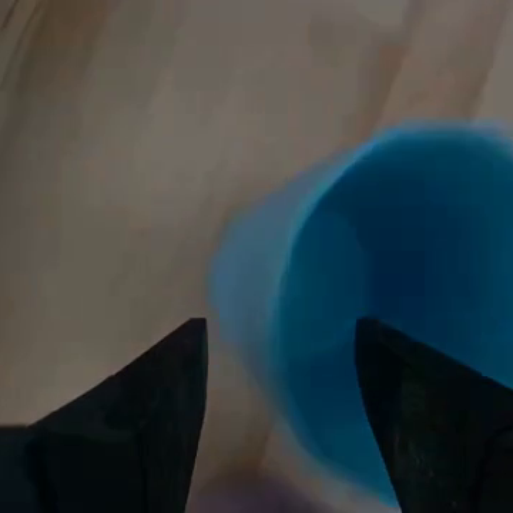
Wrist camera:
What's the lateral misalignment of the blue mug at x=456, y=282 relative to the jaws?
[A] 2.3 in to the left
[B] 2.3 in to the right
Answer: [B]
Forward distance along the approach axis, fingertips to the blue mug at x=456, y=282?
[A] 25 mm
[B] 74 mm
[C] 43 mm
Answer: [C]
